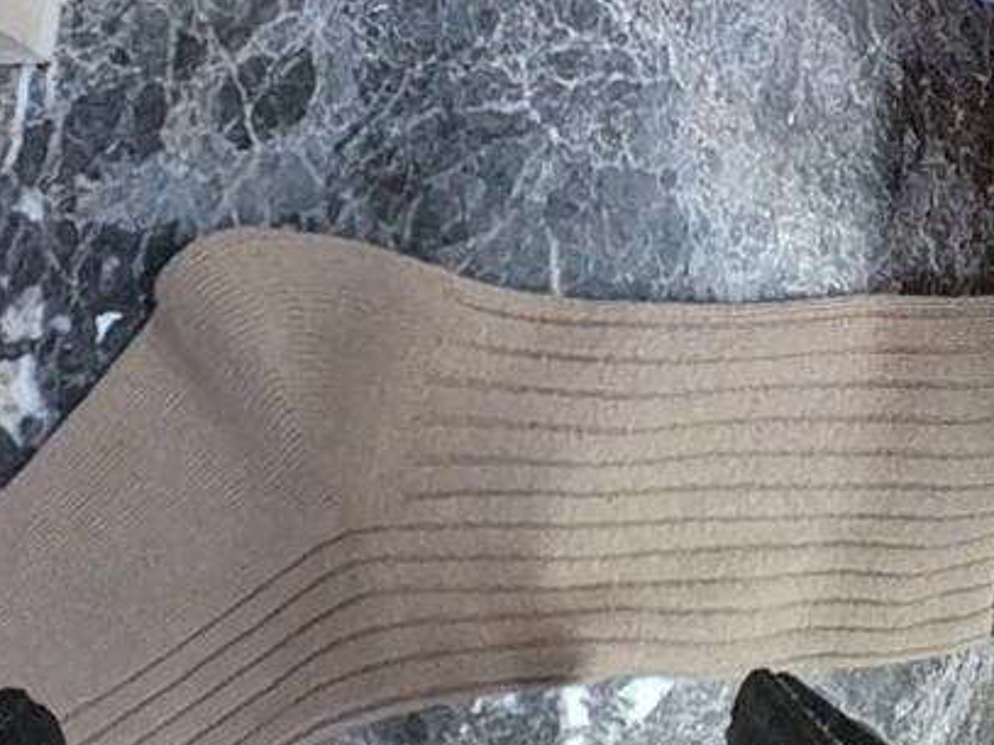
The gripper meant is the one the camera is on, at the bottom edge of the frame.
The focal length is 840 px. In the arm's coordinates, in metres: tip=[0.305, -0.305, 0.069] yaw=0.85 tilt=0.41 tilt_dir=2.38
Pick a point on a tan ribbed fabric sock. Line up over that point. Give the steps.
Tan ribbed fabric sock: pixel (365, 487)
Going straight down, the gripper lands at: (393, 599)
Error right in the picture: about -0.004 m
Error up in the picture: about 0.022 m
Picture right, in the arm's axes = (cos(yaw), sin(yaw)) = (cos(0.85), sin(0.85)) = (0.660, 0.751)
Picture up, in the arm's axes = (-sin(yaw), cos(yaw)) = (-0.751, 0.660)
Move = error right * picture right + error up * picture up = -0.004 * (0.660, 0.751) + 0.022 * (-0.751, 0.660) = (-0.019, 0.012) m
Goal = tip + move = (0.305, -0.305) + (-0.019, 0.012) = (0.286, -0.293) m
Distance to move = sqrt((-0.019)^2 + 0.012^2) = 0.022 m
Lined up before the move (within 0.02 m)? 0.022 >= 0.02, so no
